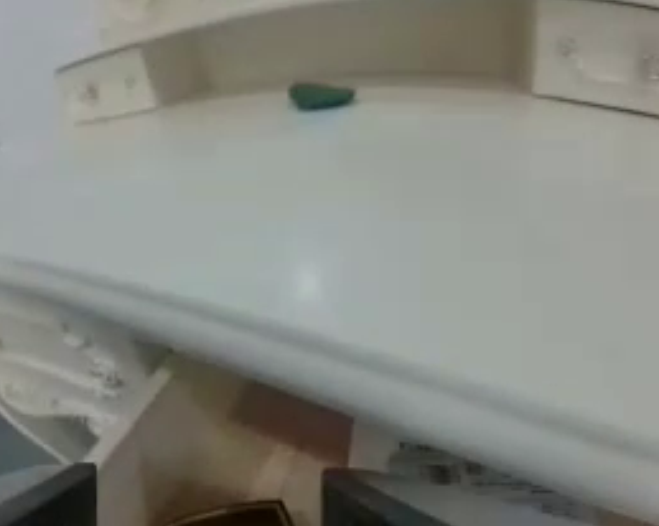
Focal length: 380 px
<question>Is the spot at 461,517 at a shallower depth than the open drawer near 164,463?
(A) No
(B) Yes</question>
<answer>B</answer>
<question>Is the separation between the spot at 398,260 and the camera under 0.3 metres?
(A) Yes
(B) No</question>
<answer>A</answer>
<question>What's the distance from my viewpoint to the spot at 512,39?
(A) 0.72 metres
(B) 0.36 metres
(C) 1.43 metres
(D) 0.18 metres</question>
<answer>B</answer>
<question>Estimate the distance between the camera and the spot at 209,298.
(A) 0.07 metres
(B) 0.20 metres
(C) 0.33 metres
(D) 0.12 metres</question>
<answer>D</answer>
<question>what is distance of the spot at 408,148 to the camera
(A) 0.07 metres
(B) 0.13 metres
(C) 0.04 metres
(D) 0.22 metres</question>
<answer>D</answer>
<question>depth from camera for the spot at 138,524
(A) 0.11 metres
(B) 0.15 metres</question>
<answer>B</answer>
